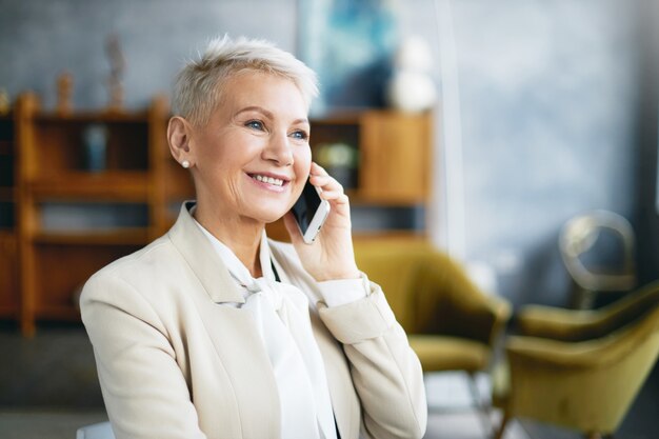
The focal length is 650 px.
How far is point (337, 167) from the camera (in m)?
4.332
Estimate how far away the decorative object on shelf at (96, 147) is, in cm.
436.7
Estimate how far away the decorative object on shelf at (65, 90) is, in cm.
439.5
